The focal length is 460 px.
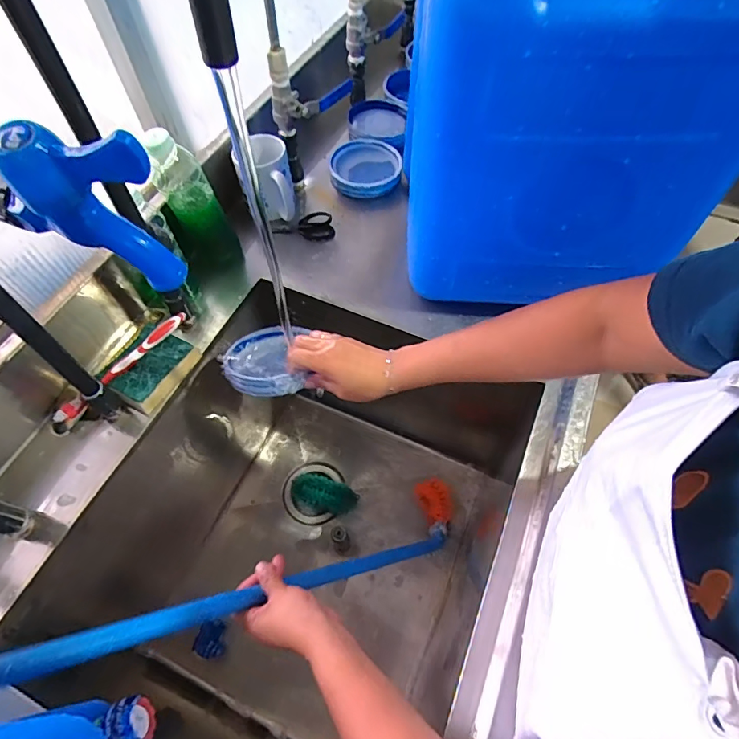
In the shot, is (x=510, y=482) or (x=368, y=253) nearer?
(x=368, y=253)

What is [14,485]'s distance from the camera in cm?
51.9

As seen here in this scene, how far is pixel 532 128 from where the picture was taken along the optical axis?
0.403 meters

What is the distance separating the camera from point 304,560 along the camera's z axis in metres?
0.802

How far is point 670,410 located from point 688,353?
0.053 metres

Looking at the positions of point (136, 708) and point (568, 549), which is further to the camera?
point (136, 708)

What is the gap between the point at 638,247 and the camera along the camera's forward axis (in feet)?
1.701

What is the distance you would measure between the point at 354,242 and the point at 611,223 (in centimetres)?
36.5

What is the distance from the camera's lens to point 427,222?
512 millimetres

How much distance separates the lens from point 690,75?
1.194ft

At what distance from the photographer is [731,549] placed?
0.200 metres

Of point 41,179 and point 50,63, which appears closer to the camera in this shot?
point 41,179

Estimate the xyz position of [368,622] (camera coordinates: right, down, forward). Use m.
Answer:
(-0.002, 0.417, 0.752)

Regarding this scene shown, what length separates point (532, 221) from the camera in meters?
0.487

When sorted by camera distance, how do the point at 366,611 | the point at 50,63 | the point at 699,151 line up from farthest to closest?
1. the point at 366,611
2. the point at 699,151
3. the point at 50,63

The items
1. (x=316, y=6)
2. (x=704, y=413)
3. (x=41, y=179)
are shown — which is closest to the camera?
(x=41, y=179)

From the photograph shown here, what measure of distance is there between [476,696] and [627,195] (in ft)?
1.677

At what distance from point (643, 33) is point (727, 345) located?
25.1 centimetres

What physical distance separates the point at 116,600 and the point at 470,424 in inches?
26.36

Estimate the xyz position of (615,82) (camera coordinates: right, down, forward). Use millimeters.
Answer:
(200, -234, 371)

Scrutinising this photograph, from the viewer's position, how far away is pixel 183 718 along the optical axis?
2.112ft

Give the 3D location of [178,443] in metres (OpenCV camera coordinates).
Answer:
(-0.361, 0.140, 0.861)

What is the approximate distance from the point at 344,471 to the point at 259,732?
1.372ft
